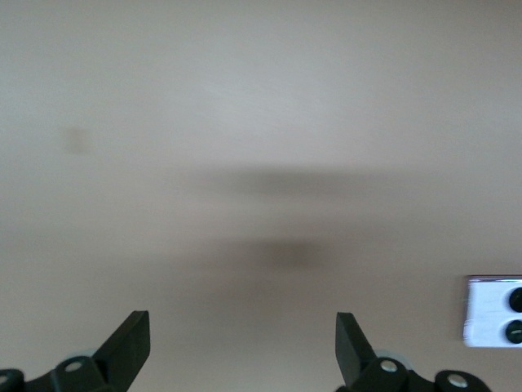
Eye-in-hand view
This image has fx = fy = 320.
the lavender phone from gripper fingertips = 357 mm
